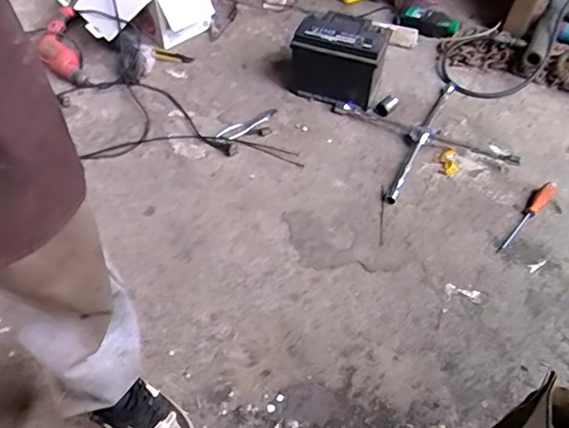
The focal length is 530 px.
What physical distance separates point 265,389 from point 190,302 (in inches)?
10.32

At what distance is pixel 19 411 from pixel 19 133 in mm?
719

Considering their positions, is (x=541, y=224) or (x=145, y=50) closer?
(x=541, y=224)

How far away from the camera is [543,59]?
1528 mm

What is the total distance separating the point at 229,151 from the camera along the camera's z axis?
145.5 cm

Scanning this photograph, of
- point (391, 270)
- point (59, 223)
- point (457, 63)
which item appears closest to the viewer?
point (59, 223)

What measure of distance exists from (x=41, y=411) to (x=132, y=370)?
300 mm

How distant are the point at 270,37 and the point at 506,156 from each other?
0.913 metres

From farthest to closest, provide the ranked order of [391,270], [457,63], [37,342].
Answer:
[457,63] > [391,270] > [37,342]

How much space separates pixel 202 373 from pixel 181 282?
0.206 meters

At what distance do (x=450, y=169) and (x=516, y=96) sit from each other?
392mm

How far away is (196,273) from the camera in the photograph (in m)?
1.142

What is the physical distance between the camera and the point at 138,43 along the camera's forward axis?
5.424 ft

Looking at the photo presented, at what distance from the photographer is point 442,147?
1.435 metres

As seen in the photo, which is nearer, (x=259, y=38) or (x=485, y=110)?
(x=485, y=110)

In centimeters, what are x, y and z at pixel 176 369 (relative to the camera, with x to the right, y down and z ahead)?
(-21.2, 30.6, 103.4)

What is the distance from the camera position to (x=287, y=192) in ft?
4.478

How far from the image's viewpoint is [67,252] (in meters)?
0.592

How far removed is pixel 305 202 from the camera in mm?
1343

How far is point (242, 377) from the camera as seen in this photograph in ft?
3.368

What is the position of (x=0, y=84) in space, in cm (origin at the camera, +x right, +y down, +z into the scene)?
(-23.7, -10.8, 43.8)

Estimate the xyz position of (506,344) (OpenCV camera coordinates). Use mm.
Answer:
(450, 264, 1065)

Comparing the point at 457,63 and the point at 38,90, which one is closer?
the point at 38,90
